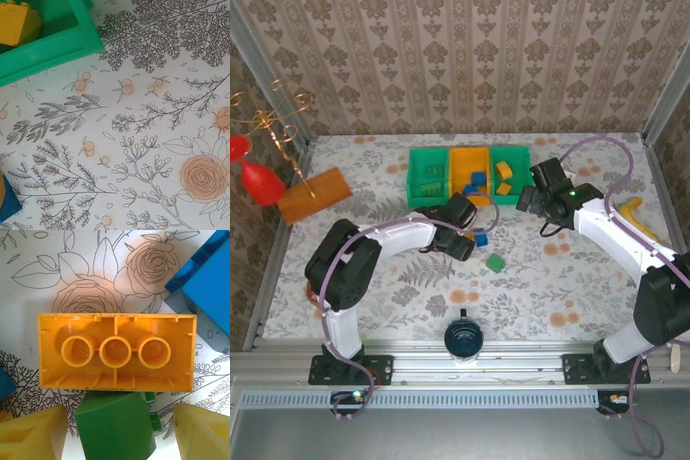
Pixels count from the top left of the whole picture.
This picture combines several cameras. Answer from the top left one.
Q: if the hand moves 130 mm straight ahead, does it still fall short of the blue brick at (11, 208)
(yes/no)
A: No
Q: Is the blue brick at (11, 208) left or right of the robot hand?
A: Left
